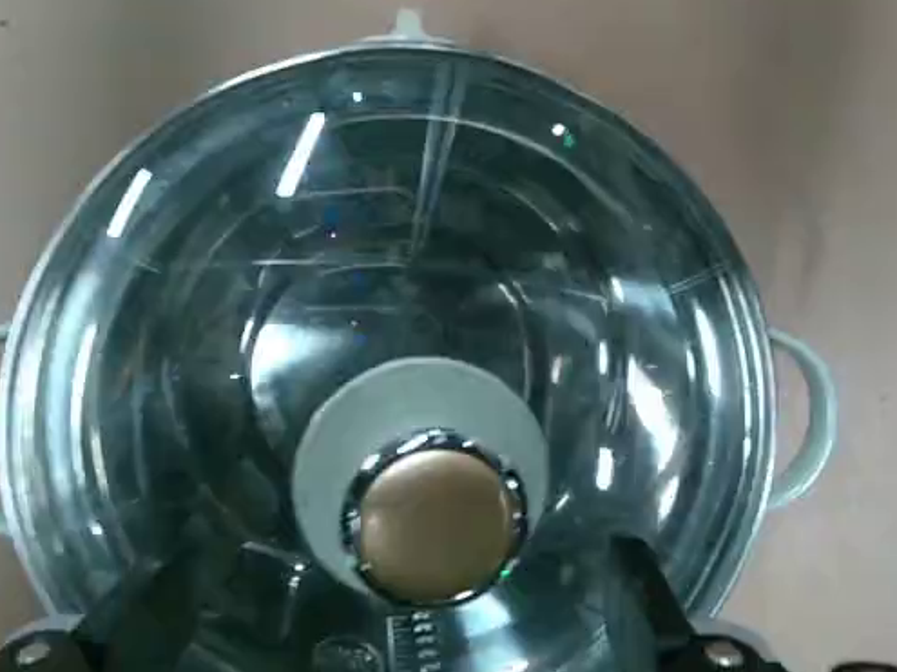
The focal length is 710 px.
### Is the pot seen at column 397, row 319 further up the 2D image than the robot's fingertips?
yes

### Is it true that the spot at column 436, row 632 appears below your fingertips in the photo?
yes

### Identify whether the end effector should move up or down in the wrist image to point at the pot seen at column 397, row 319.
up

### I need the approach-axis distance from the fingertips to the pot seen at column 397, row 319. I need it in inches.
3

